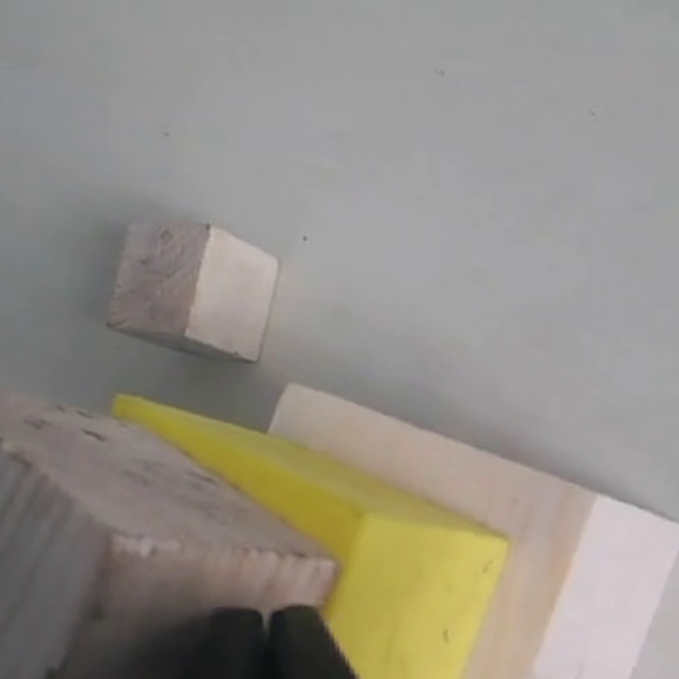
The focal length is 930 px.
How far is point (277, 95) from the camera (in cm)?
35.0
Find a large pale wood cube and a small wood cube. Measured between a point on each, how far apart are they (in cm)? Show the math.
Large pale wood cube: at (27, 560), depth ≈ 11.0 cm
Small wood cube: at (192, 285), depth ≈ 30.7 cm
Difference across the image ≈ 6.1 cm
Depth difference = 30.7 − 11.0 = 19.7 cm
Total distance = √(difference across the image² + depth difference²) = √(6.1² + 19.7²) = 20.6 cm
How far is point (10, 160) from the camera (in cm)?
44.5
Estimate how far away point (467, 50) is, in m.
0.304
